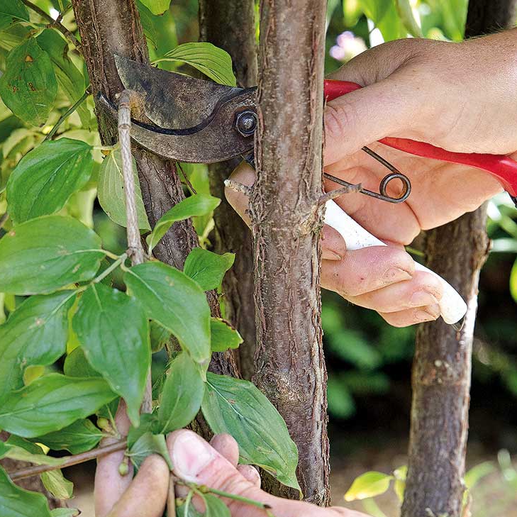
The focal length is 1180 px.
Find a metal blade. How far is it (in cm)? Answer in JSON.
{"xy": [171, 94], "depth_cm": 47.7}
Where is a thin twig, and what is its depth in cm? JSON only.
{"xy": [131, 208], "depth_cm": 40.3}
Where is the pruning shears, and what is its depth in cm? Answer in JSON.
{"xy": [235, 123], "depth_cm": 48.4}
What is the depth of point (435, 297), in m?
0.551
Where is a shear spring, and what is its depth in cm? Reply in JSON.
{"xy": [383, 181], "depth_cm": 55.6}
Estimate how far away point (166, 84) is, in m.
0.471
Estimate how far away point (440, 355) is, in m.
0.650
